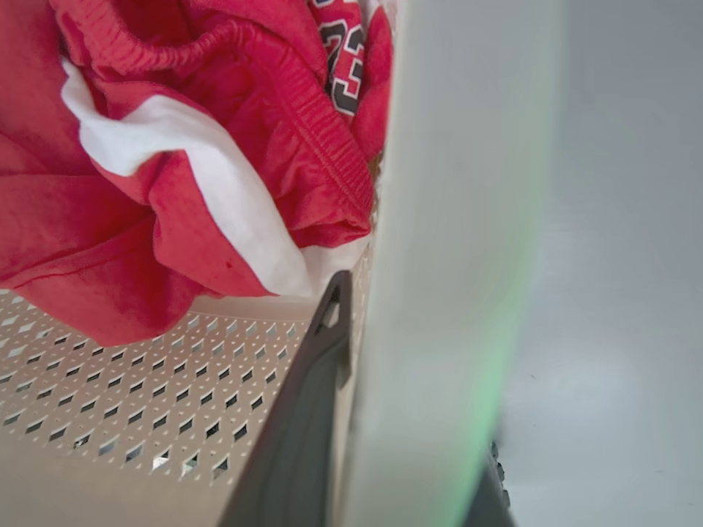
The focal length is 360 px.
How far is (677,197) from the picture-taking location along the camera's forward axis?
7.81 inches

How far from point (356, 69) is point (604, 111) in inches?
5.56

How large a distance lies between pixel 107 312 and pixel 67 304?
0.58 inches

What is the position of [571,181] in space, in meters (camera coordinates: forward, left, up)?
(0.202, -0.126, 0.047)

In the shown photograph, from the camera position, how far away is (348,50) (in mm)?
140

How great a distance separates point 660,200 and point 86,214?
291 mm

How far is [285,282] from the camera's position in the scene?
0.155 meters

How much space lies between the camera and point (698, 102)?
176mm

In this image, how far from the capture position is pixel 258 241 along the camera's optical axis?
14.7 cm

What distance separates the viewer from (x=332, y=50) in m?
0.141

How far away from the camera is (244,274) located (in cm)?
15.6

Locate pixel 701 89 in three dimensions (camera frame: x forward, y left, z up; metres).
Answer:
(0.172, -0.179, 0.089)

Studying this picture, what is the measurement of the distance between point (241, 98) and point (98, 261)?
0.089 meters

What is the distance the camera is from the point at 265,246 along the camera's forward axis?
149 millimetres

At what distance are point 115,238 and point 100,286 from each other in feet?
0.068

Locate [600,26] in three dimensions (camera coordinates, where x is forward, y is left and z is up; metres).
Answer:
(0.169, -0.123, 0.117)

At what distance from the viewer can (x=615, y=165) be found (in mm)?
197

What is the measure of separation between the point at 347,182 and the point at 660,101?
17.6cm
